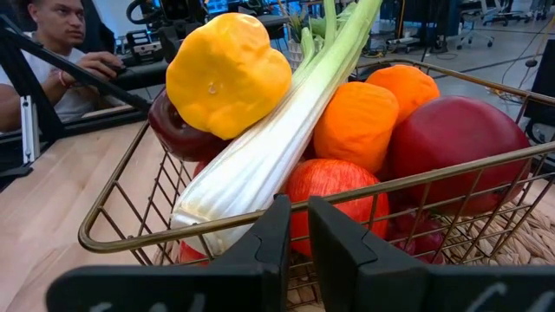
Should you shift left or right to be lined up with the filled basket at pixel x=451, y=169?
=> right
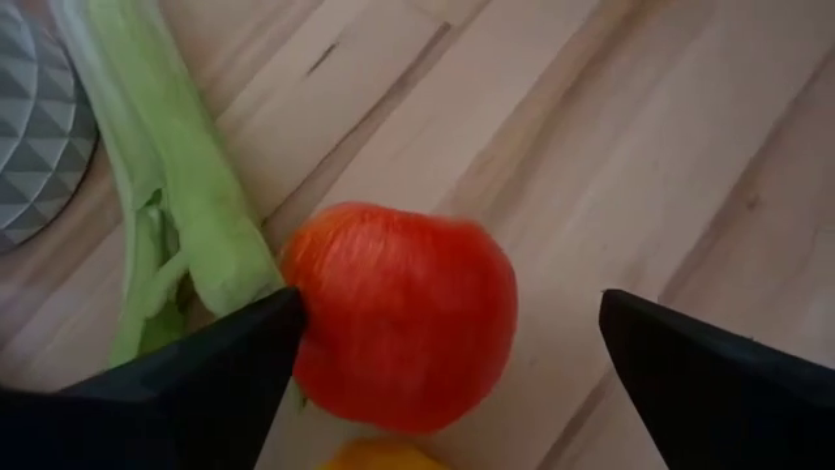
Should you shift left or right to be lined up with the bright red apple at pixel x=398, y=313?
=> left
